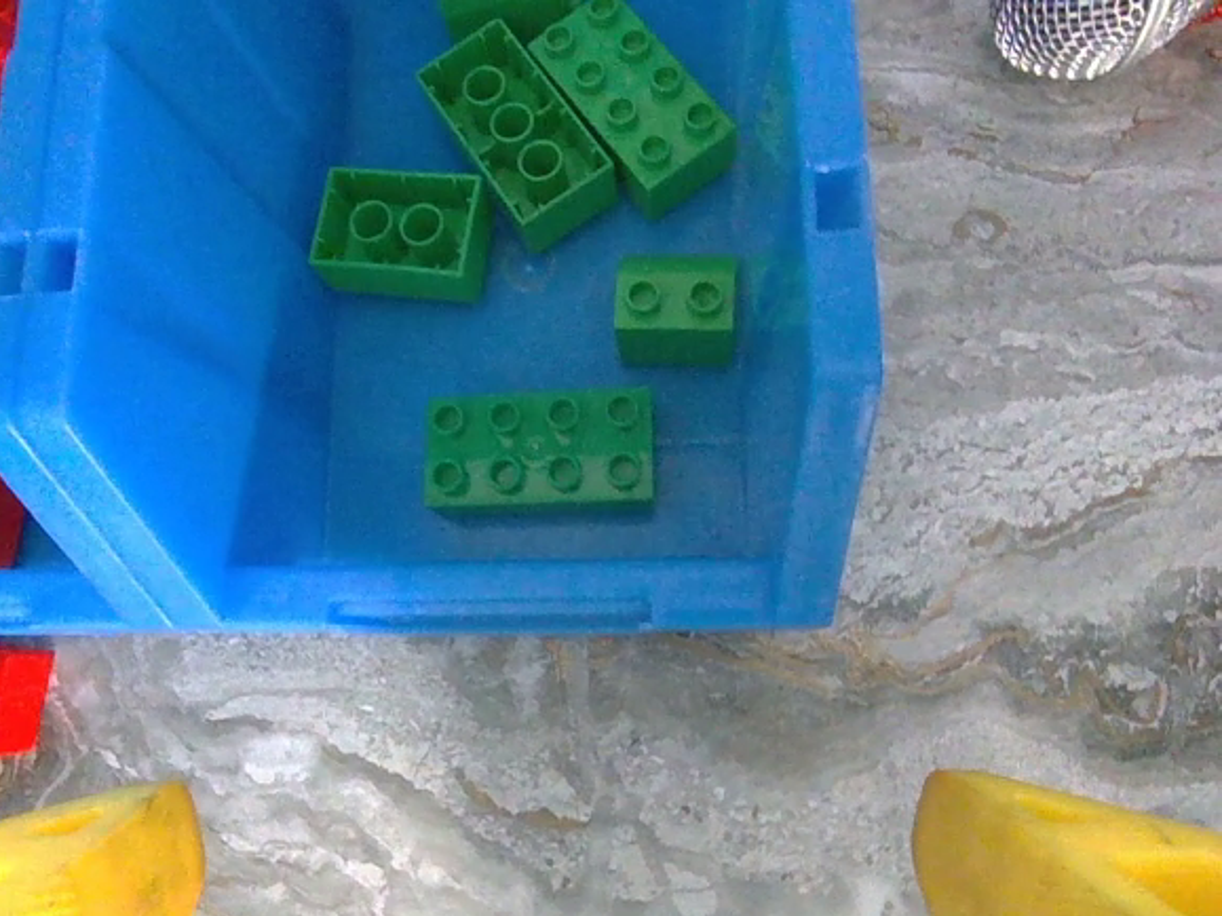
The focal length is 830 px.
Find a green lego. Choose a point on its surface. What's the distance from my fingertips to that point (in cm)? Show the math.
Where the fingertips would meet: at (558, 819), depth ≈ 9.3 cm
Green lego: at (507, 452), depth ≈ 22.9 cm
Ahead = object depth - fingertip depth = 22.9 - 9.3 = 13.6 cm
Right of the fingertips ≈ -1.3 cm
Down from the fingertips ≈ -5.1 cm
Distance = √(ahead² + right² + down²) = √(13.6² + (-1.3)² + (-5.1)²) = 14.6 cm
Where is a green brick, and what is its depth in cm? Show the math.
Location: (670, 138)
Opposite edges: (595, 129), (683, 67)
Apparent size = √((683 - 595)² + (129 - 67)²) = 108 px
Real size ≈ 3.0 cm
Distance from the camera = focal length · real size / apparent size = 830 · 3.0 / 108 = 23.1 cm
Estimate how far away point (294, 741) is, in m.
0.25
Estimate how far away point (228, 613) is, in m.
0.20
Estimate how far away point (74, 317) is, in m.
0.15
